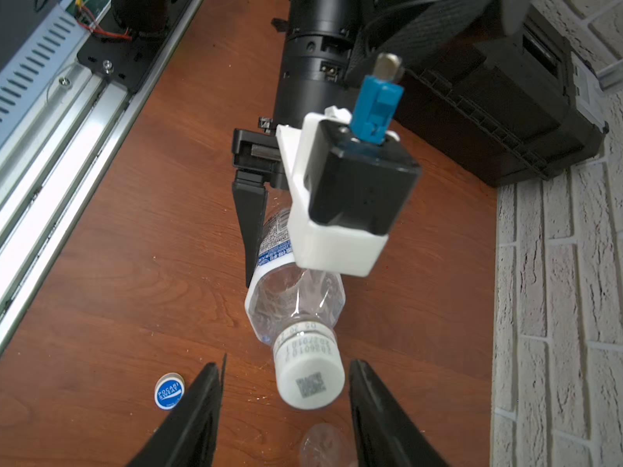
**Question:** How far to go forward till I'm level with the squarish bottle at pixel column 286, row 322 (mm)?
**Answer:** Around 29 mm.

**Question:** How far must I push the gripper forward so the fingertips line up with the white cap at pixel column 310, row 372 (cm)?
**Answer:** Around 0.7 cm.

